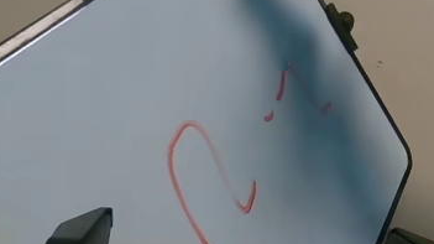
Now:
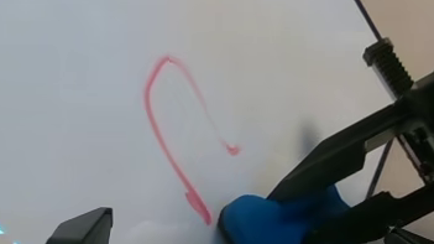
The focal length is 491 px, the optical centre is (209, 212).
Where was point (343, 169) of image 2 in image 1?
moved
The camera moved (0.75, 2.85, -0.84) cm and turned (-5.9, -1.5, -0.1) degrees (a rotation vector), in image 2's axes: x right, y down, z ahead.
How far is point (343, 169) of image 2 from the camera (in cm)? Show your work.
Match in image 1: it moved, so can't triangulate
Depth ~ 22.4 cm
